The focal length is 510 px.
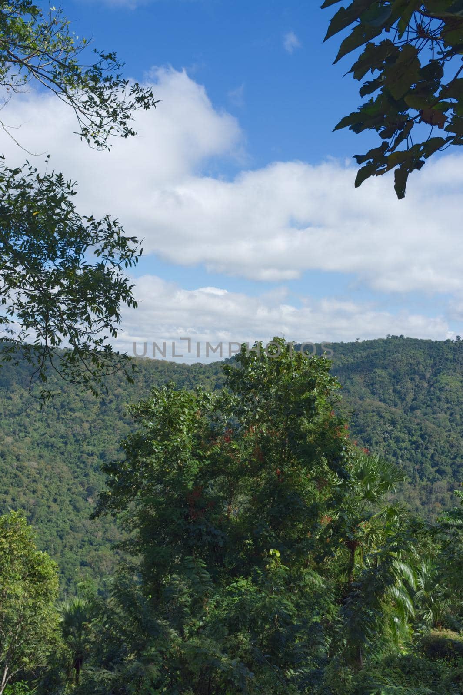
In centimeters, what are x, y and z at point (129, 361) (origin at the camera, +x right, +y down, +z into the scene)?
(-90, 12, 449)

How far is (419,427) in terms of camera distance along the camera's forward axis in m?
54.7

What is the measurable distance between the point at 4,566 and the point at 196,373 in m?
51.7

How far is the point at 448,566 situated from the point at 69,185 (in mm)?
6281

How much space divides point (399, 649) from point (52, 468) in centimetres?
7157

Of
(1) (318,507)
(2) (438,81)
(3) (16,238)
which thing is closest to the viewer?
(2) (438,81)

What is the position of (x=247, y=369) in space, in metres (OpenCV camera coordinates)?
(0.31, 0.42, 9.64)

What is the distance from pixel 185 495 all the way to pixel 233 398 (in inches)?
92.6

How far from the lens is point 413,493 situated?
42.3m

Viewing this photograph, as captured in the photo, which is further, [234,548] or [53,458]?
[53,458]

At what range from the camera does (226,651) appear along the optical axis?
468 cm

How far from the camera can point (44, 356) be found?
432 cm

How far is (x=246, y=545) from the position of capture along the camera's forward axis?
812cm

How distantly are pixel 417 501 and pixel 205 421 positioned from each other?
36.1 meters

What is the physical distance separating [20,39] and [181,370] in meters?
71.6

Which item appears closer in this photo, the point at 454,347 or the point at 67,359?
the point at 67,359

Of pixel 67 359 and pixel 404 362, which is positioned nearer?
pixel 67 359

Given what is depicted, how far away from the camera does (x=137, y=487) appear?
9.53m

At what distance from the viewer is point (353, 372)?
76.5 m

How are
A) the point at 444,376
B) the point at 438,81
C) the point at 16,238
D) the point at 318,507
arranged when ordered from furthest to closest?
the point at 444,376 → the point at 318,507 → the point at 16,238 → the point at 438,81

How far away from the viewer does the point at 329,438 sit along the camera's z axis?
8148mm

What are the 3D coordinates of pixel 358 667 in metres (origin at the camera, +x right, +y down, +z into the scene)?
(1.31, 3.30, 5.23)

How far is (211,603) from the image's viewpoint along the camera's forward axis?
5906 mm
